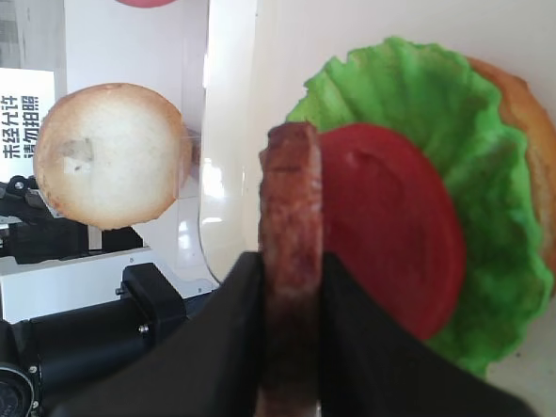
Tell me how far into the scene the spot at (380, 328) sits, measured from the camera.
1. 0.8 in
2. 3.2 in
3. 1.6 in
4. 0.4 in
2. 3.2 in
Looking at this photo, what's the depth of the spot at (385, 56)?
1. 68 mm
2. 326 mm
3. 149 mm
3. 149 mm
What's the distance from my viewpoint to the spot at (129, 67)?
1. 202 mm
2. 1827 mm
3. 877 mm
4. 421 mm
4. 421 mm
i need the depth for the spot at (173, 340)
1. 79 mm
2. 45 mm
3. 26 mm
1. 79 mm
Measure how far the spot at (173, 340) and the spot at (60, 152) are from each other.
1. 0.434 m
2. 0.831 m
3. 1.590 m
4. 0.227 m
4. 0.227 m
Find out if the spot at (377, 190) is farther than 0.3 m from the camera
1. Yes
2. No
2. No
